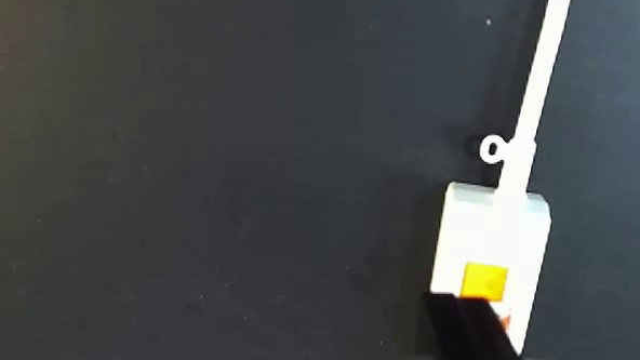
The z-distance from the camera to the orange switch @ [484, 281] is 38.6 cm.
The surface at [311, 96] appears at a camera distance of 41.8 cm.
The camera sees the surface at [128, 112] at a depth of 43.8 cm.
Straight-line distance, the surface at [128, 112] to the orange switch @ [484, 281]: 21.1 cm.
